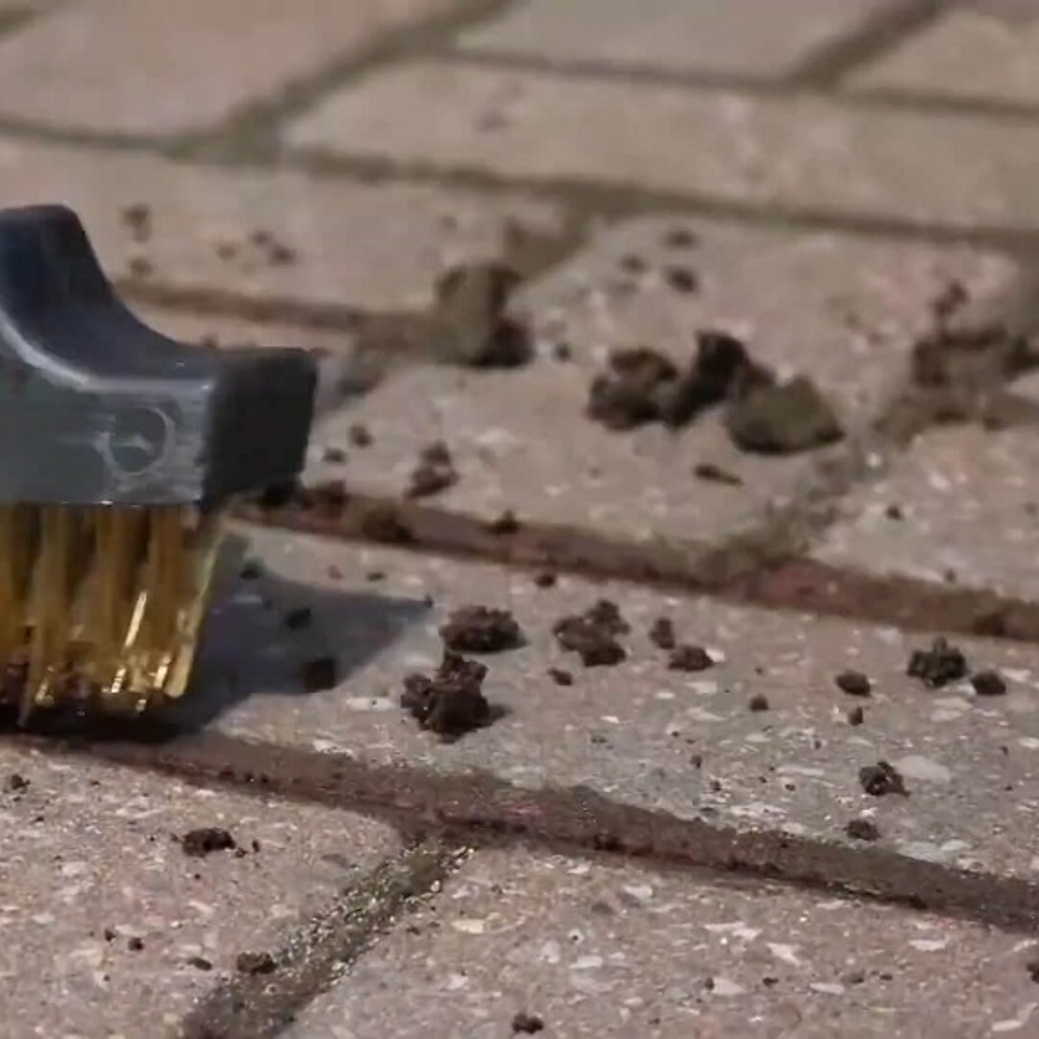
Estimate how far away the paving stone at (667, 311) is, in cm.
143.8
